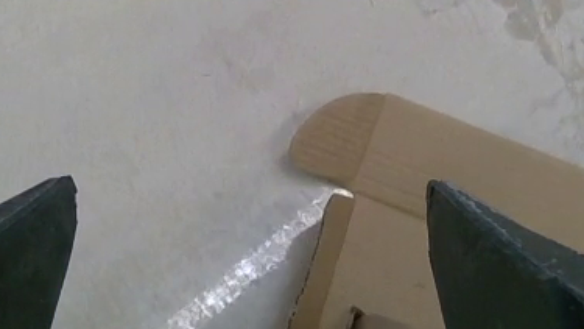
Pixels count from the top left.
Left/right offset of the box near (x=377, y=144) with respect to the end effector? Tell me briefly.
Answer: 0.053 m right, more or less.
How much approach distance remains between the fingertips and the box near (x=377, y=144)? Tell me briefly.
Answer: 0.089 m ahead.
